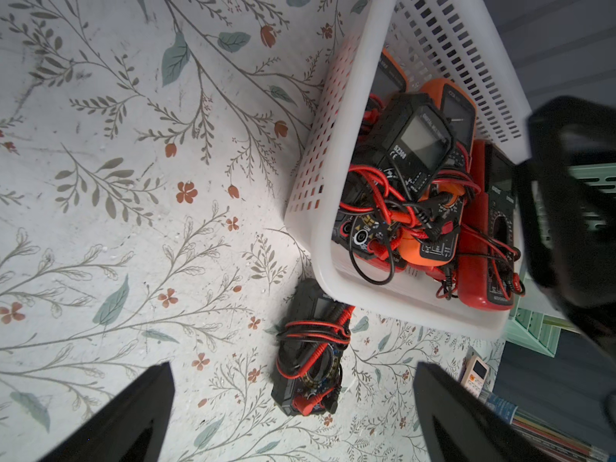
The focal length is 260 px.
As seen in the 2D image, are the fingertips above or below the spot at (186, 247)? Below
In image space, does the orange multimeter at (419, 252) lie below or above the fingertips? Above
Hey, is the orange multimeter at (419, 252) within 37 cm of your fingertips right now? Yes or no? Yes
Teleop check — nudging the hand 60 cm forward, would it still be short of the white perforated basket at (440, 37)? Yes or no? No
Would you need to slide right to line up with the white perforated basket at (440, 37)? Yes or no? Yes
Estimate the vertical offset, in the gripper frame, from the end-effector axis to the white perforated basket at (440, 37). Up: 13.2 cm
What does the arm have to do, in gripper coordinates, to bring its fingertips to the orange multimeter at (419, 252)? Right: 12.7 cm, down: 4.3 cm and forward: 15.4 cm
